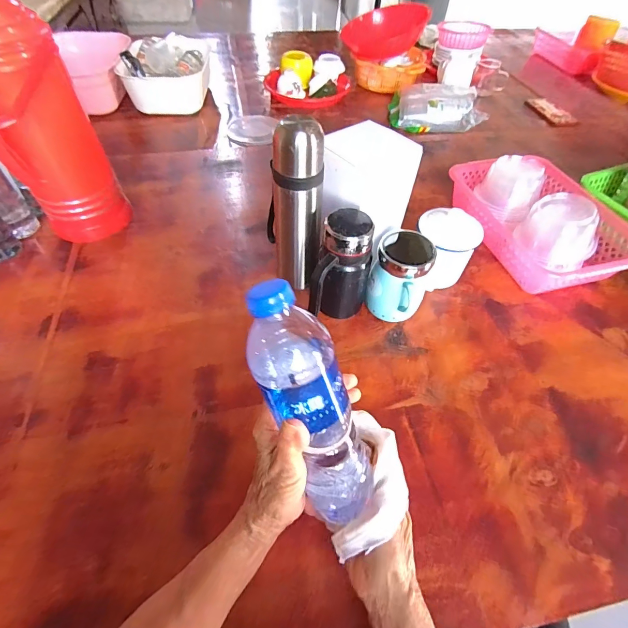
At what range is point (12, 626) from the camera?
0.33m

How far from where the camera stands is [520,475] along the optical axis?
426 mm

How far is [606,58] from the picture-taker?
105.3cm

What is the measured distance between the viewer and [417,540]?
38.5 centimetres

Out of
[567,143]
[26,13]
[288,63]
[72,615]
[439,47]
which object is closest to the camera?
[72,615]

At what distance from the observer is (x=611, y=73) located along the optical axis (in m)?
1.05

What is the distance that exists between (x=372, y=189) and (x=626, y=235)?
0.43 m

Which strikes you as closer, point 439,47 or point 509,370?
point 509,370

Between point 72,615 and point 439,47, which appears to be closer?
point 72,615

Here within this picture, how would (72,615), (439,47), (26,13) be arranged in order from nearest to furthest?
(72,615) < (26,13) < (439,47)

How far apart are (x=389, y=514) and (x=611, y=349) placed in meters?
0.45

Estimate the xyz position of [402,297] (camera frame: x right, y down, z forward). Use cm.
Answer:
(12.3, -2.4, 50.3)

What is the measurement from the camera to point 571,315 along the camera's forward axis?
0.57m

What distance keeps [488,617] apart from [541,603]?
57 millimetres

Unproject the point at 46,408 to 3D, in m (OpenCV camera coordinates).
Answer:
(-0.340, 0.120, 0.460)

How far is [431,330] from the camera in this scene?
0.55m

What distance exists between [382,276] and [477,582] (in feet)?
1.15

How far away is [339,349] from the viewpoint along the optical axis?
0.52 metres

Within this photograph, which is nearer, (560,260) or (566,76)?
(560,260)

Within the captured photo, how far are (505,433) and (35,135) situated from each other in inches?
29.13

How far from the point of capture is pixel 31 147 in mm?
502

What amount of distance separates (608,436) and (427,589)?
0.30 m

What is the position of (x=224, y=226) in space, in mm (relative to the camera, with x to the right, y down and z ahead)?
(-168, -165, 679)
